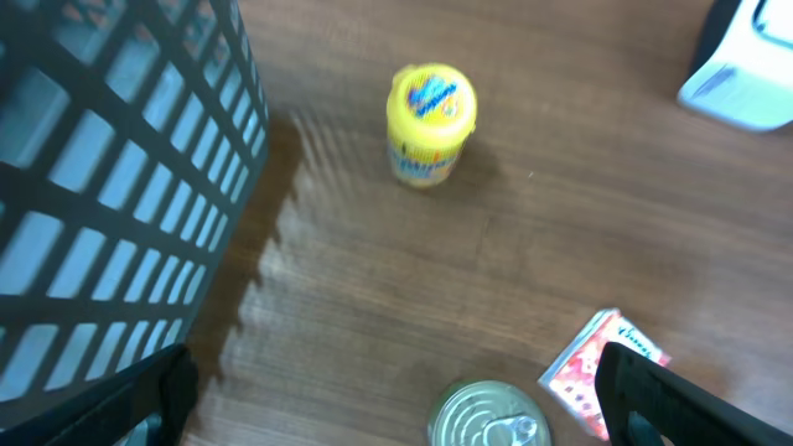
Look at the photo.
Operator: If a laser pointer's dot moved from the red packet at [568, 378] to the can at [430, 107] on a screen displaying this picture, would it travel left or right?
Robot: left
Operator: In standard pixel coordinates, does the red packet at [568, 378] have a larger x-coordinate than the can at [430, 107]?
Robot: yes
